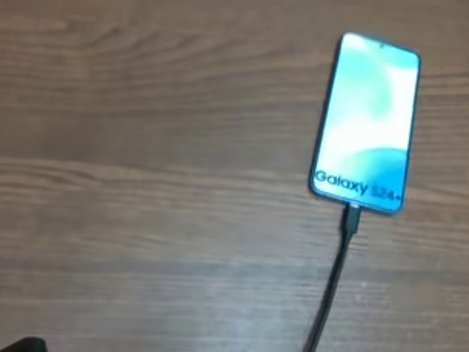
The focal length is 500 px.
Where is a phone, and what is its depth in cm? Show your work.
Position in the image: (366, 123)
Opposite edges: (324, 114), (410, 131)
Span in pixels = sqrt((410 - 324)^2 + (131 - 114)^2) = 88 px
Physical span ≈ 7.4 cm
Distance = focal length * physical span / span in pixels = 500 * 7.4 / 88 = 42.0 cm
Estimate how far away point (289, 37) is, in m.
0.438
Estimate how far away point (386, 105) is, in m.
0.423
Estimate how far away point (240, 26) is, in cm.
43.1
